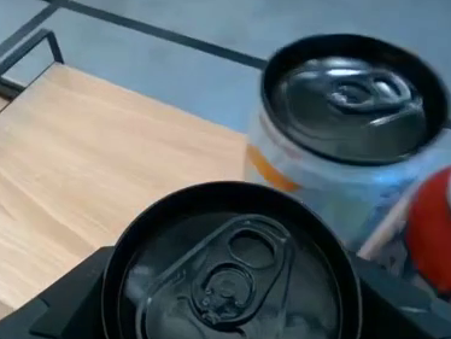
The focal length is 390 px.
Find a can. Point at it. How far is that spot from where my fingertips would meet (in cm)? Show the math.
Where the fingertips would meet: at (224, 274), depth ≈ 10.9 cm
Can: at (351, 117), depth ≈ 11.5 cm
Forward = object depth − fingertip depth = 11.5 − 10.9 = 0.6 cm
Right of the fingertips ≈ 3.8 cm
Down from the fingertips ≈ -4.5 cm
Distance = √(forward² + right² + down²) = √(0.6² + 3.8² + (-4.5)²) = 5.9 cm
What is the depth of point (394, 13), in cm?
202.7
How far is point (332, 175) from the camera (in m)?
0.112
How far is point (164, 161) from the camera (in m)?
0.300
